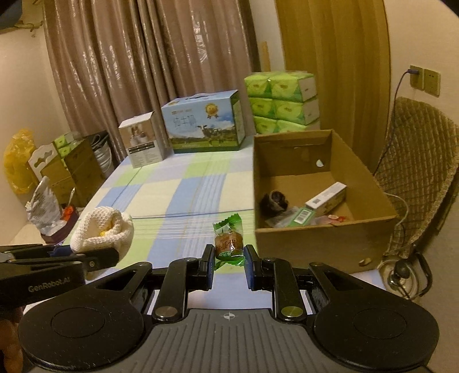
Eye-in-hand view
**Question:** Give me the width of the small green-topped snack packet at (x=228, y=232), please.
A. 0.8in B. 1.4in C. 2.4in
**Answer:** A

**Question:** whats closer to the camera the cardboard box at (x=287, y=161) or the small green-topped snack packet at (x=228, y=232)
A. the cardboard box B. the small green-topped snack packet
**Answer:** B

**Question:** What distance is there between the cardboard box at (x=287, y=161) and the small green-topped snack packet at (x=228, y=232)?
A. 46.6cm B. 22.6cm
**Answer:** A

